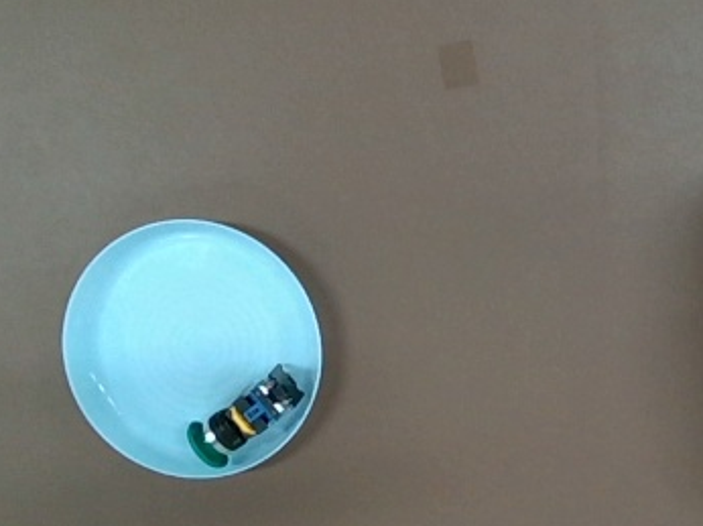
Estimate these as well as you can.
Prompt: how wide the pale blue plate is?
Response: 18.3 centimetres

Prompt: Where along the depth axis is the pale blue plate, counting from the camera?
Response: 56.3 centimetres

